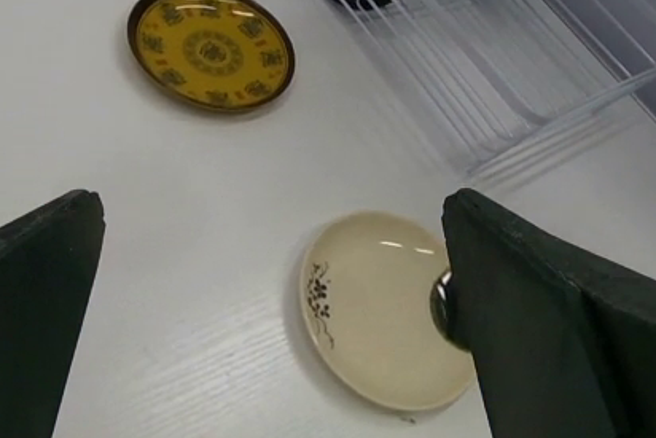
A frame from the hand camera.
How big is the sideways gap from the hand to the cream plate at x=373, y=268, and which way (cm)? -> 6.5 to the right
lateral delta fingertips to the yellow plate at x=209, y=45
(Unit: cm) -> 7.2 to the left
Camera distance of the cream plate at x=373, y=268 (cm)? Digits only. -> 48.2
